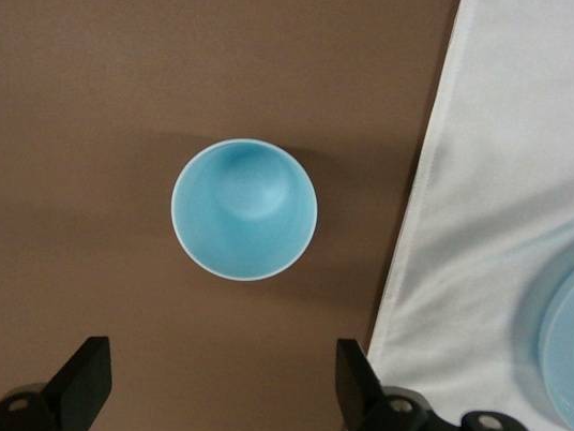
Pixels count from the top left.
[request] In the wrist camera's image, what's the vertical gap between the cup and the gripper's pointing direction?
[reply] up: 2.2 in
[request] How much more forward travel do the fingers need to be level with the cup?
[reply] 5.6 in
